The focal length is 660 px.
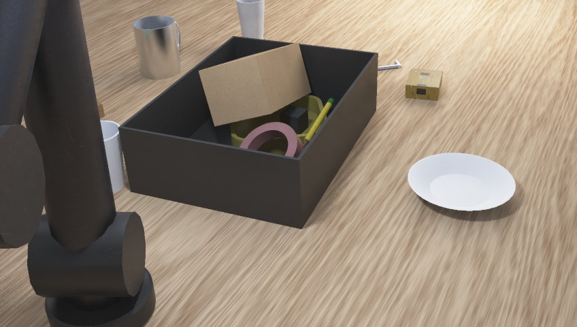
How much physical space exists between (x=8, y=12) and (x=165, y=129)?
57.6 cm

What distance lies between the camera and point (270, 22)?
5.680 feet

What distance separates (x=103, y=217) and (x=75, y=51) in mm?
194

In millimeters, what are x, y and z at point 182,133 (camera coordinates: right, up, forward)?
(-191, 55, 1197)

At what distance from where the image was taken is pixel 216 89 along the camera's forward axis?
1.118 metres

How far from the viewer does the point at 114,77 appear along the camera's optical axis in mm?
1474

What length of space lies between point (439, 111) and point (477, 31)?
17.50 inches

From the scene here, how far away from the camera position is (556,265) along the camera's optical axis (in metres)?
0.891

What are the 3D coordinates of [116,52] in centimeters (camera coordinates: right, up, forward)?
(-41.7, 26.9, 160.0)

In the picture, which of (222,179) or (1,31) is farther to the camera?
(222,179)

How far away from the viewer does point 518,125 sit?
4.004 ft

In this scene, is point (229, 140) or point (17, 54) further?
point (229, 140)

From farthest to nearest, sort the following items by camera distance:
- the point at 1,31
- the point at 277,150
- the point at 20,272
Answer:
the point at 277,150 > the point at 20,272 > the point at 1,31

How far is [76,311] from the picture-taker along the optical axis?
802 mm

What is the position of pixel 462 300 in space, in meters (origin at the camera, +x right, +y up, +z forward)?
(0.221, -0.174, 0.842)

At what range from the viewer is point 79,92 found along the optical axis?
2.255ft

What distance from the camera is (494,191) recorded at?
1.030 meters

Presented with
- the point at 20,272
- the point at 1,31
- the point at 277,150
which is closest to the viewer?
the point at 1,31

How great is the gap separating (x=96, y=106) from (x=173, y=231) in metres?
0.315

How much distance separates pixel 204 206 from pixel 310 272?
0.225 m

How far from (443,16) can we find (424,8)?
0.079 meters

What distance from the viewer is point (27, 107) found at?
2.247 ft
